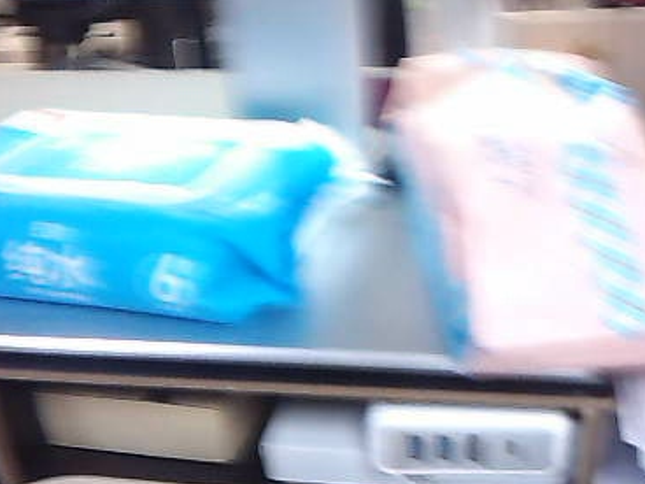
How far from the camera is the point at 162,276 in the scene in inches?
12.23

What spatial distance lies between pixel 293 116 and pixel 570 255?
20.4cm

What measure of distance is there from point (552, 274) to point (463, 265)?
0.098 ft

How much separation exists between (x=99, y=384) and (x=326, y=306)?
0.11 m

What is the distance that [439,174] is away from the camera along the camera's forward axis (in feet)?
0.97

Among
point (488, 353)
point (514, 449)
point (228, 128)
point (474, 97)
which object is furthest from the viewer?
point (228, 128)

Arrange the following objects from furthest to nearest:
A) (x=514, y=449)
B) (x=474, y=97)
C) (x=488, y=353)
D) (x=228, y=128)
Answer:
(x=228, y=128) > (x=474, y=97) > (x=514, y=449) > (x=488, y=353)

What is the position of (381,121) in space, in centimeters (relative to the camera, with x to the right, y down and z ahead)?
(3.3, -6.7, 44.7)

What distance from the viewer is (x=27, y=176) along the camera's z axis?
361mm

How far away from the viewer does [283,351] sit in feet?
1.00

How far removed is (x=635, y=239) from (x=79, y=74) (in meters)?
0.39

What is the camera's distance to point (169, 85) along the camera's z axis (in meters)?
0.52

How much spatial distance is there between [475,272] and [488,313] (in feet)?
0.05

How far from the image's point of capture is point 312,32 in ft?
1.32

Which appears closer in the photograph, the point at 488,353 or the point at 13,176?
the point at 488,353

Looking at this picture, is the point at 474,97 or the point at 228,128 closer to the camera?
the point at 474,97

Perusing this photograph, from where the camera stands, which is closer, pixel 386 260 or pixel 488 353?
pixel 488 353

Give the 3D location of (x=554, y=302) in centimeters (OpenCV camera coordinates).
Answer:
(7.6, 2.0, 25.7)

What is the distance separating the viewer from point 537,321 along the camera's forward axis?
25.3cm

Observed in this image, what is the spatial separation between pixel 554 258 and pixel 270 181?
12.6 centimetres

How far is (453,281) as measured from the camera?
27.2cm

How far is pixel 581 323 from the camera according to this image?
0.26m

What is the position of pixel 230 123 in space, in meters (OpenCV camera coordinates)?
(-0.046, -0.059, 0.406)
